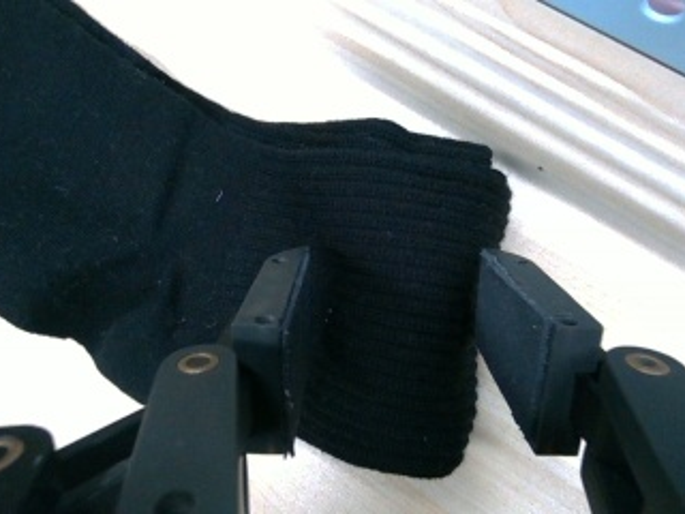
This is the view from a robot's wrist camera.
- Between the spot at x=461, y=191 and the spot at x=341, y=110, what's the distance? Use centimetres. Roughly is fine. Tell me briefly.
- Straight line: 6 cm.
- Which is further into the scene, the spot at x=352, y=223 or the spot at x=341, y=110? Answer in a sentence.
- The spot at x=341, y=110 is further.
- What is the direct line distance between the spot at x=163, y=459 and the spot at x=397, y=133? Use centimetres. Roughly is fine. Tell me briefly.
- Roughly 9 cm.
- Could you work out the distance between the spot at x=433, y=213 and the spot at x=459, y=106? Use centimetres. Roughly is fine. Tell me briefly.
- 5 cm or so.
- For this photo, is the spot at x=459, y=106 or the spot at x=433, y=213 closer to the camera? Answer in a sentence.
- The spot at x=433, y=213 is closer.
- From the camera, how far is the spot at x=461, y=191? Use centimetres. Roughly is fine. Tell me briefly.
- Roughly 10 cm from the viewpoint.
